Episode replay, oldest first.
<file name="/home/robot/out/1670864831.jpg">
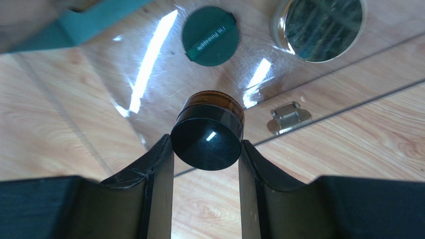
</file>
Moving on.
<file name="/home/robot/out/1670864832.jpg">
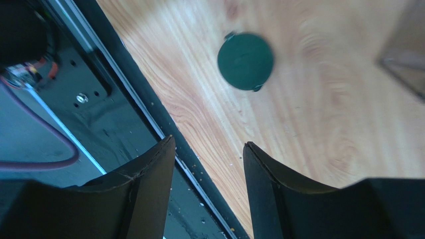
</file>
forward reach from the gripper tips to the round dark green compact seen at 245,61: 8.7 centimeters
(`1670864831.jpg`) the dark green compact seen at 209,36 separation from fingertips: 9.9 centimeters
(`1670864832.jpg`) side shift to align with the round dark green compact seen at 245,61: right: 3.4 centimeters
